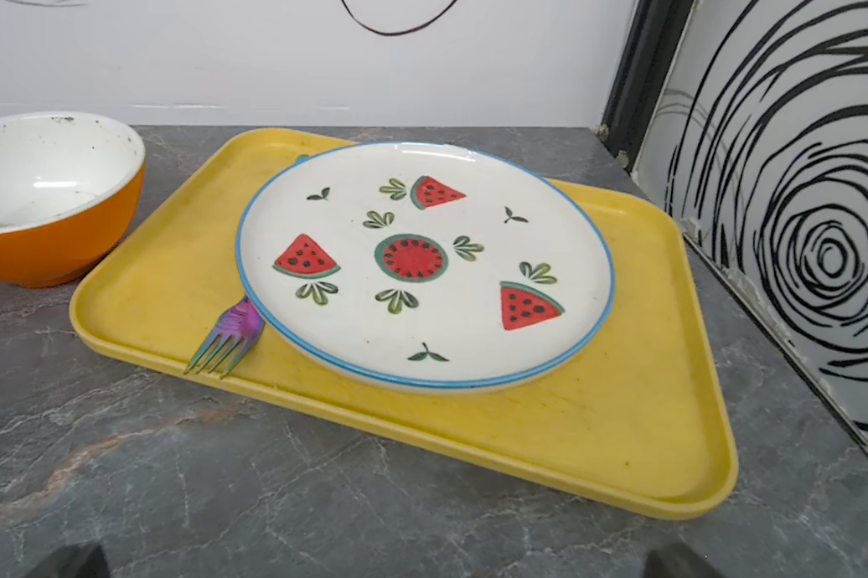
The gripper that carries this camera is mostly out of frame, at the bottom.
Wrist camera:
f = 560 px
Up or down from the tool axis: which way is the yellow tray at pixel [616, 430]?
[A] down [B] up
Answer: [A]
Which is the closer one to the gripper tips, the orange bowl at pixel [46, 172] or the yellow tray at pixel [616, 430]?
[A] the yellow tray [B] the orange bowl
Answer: [A]
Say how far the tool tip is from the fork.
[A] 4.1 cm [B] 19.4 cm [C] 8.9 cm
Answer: [B]
